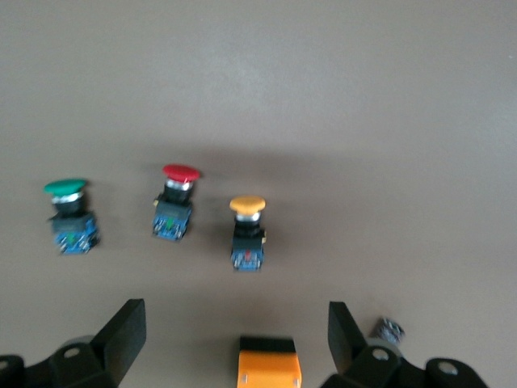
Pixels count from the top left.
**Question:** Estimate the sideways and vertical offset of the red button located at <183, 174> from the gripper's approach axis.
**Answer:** left by 2.6 inches, up by 2.5 inches

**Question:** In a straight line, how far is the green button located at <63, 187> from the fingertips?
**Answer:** 10.1 inches

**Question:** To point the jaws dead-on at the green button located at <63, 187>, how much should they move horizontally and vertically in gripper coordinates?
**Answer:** left by 7.5 inches, up by 1.9 inches

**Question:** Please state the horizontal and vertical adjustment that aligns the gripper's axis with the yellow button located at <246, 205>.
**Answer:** left by 0.1 inches, up by 1.1 inches

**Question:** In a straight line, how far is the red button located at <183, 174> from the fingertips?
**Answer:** 7.5 inches

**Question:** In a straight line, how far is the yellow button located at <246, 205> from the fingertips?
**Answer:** 6.9 inches

